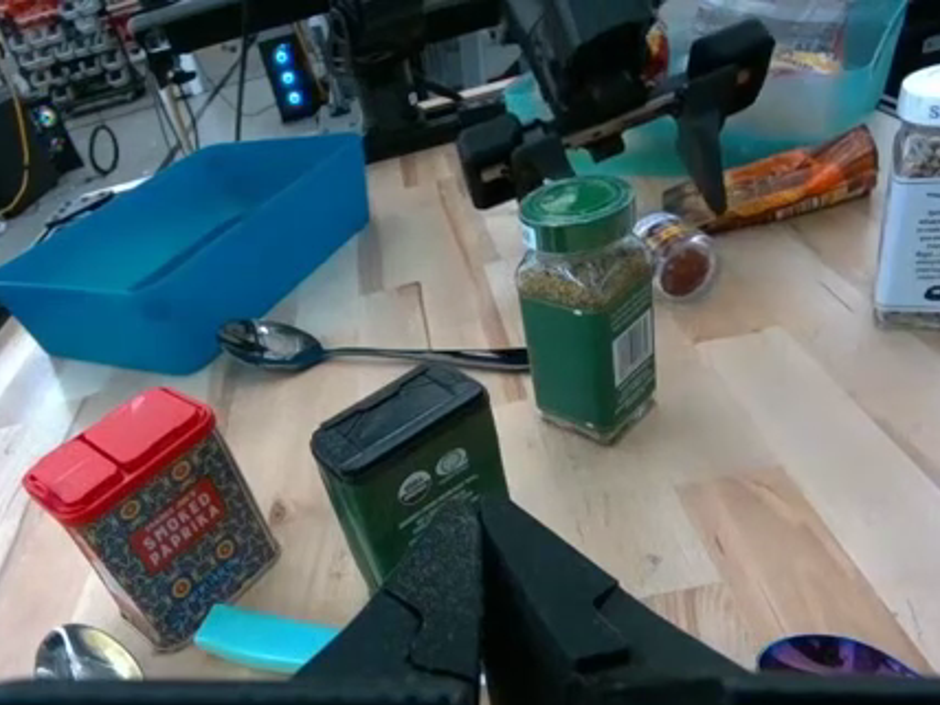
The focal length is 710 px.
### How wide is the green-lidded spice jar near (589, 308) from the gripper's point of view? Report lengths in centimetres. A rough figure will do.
approximately 5 cm

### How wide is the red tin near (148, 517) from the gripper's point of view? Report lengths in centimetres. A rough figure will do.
approximately 6 cm

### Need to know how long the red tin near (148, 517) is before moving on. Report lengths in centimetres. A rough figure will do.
approximately 9 cm

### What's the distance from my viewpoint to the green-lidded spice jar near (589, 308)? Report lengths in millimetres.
approximately 274 mm

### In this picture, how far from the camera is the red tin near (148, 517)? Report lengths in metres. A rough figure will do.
approximately 0.26 m

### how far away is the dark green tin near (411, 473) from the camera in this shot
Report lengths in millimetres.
approximately 230 mm

